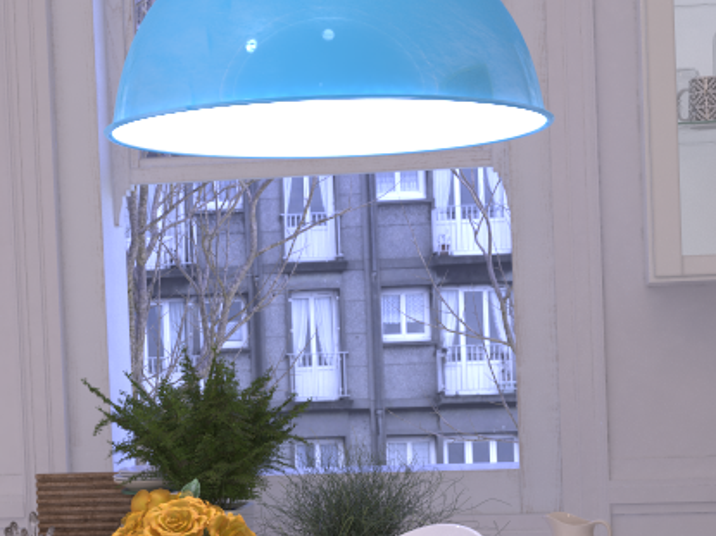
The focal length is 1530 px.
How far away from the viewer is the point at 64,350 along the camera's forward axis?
386cm

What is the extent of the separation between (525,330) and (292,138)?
1.58 metres

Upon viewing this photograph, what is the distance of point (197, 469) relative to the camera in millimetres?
3160

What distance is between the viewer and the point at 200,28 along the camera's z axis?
1.76 m

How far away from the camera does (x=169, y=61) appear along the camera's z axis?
5.83 ft

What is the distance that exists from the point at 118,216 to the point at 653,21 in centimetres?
148

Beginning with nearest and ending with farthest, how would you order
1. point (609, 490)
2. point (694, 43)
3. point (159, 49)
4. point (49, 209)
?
point (159, 49) < point (694, 43) < point (609, 490) < point (49, 209)

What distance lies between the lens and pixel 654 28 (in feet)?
10.6

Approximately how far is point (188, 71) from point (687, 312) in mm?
2110

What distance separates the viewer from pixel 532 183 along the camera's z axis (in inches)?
146

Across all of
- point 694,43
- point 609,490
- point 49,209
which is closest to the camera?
point 694,43

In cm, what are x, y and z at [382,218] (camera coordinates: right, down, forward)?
(11, -23, 710)

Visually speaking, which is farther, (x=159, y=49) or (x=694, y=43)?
(x=694, y=43)

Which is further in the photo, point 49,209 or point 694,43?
point 49,209

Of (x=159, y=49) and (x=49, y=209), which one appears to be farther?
(x=49, y=209)

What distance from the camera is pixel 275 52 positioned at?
1.71m

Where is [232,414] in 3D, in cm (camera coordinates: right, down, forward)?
(-26, 30, 317)

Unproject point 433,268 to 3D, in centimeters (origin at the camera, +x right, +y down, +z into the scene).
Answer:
(35, 0, 706)

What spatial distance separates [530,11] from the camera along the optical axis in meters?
3.72

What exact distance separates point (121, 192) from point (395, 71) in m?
2.34

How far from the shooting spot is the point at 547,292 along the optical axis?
3.69 metres

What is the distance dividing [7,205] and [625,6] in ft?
5.22

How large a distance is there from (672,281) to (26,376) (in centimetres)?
163
